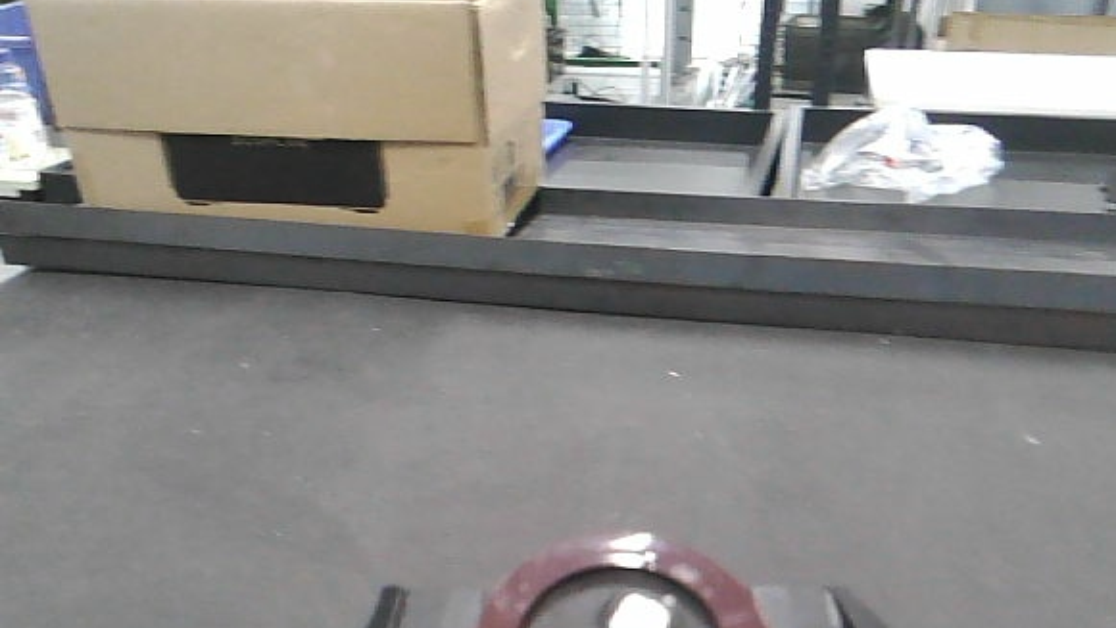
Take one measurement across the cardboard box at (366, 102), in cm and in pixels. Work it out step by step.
Physical size ~ 51.0 cm
Edges: (50, 102), (542, 102)
Size in the image = 542 - 50 = 492 px
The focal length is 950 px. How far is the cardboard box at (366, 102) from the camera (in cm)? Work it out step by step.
Depth = focal length * physical size / size in the image = 950 * 51.0 / 492 = 98.5 cm
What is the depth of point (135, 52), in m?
0.95
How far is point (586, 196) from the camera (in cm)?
114.7
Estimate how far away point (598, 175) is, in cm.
160.8
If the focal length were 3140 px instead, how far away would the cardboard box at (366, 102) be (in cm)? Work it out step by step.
Depth = focal length * physical size / size in the image = 3140 * 51.0 / 492 = 325.5 cm
